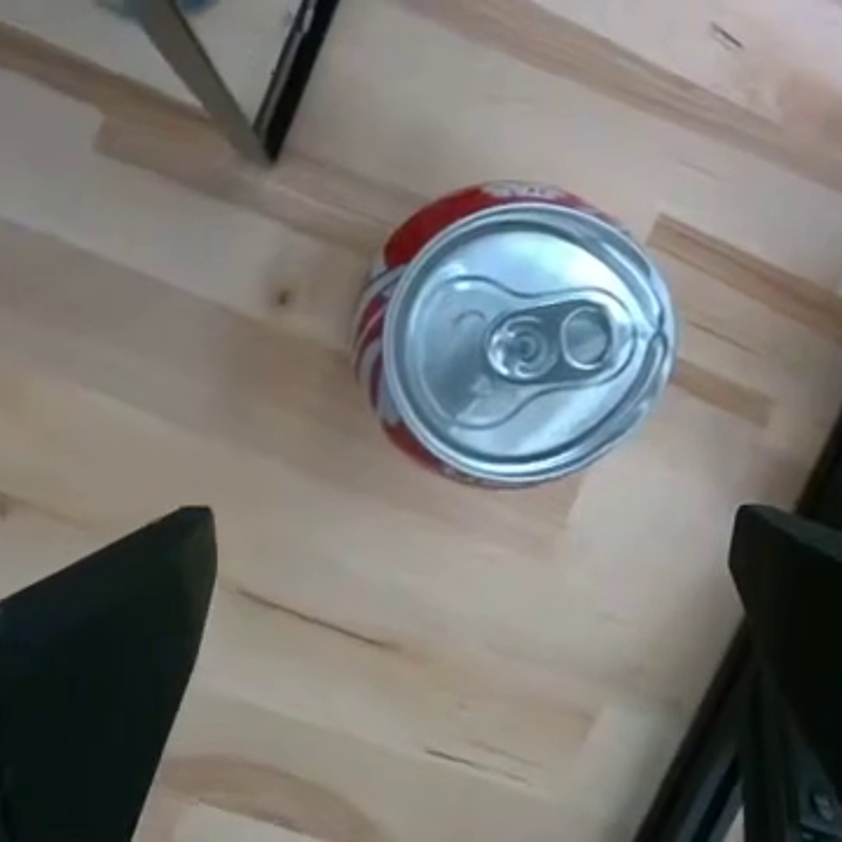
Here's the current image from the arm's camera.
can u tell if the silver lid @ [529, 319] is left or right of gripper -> right
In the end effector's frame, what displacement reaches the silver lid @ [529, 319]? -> 0.4 inches right, 0.9 inches up, 1.7 inches forward
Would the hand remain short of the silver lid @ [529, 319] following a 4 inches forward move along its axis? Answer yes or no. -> no
